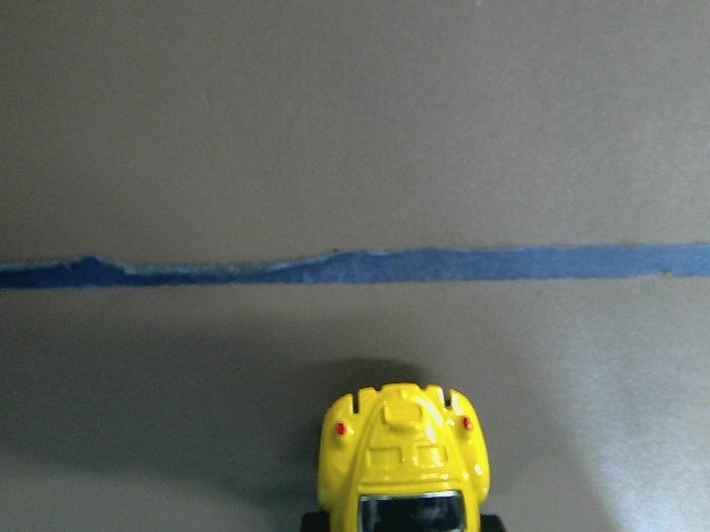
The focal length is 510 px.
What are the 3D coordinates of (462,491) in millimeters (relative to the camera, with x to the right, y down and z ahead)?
(25, 54, 122)

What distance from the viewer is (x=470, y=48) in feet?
0.403

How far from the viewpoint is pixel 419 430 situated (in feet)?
0.415

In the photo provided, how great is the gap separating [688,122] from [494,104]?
0.171ft

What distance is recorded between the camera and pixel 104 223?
132 millimetres

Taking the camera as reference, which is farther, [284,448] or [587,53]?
[284,448]

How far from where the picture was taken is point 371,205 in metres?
0.135

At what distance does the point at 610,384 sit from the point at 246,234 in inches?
4.74

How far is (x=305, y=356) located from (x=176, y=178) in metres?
0.061

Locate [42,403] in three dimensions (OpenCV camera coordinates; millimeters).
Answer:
(-92, 41, 150)

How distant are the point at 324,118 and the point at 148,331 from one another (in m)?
0.077

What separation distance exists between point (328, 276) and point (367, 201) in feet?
0.077

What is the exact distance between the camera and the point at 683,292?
15.0 cm

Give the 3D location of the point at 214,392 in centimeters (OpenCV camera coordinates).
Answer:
(-4.2, 3.8, 15.2)

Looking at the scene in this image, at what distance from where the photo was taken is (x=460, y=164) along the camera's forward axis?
13.3 centimetres

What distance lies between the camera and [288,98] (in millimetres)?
124

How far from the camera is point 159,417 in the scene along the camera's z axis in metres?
0.154

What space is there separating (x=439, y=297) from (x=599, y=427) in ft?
0.240

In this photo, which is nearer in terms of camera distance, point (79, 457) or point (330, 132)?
point (330, 132)

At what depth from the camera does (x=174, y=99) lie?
123 mm
